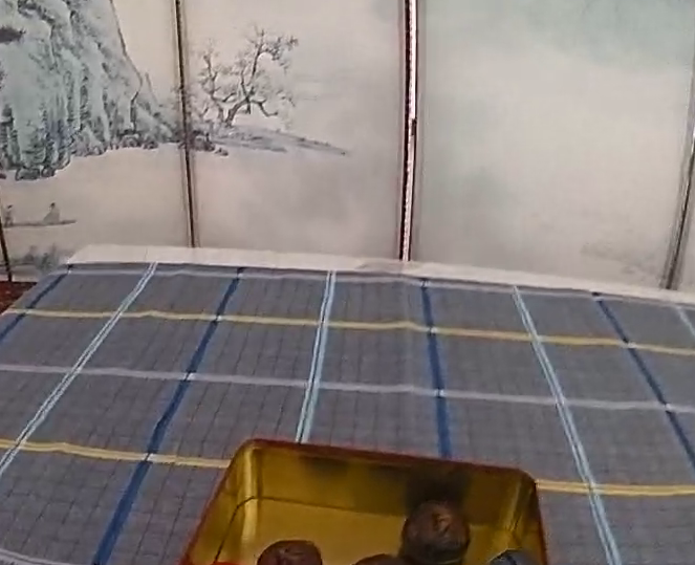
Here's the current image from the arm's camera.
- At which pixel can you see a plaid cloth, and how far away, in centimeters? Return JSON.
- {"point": [116, 413], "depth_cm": 45.6}
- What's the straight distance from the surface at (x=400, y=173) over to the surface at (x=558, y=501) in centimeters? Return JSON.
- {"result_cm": 75.0}
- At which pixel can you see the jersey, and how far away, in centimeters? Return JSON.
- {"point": null, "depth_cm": null}
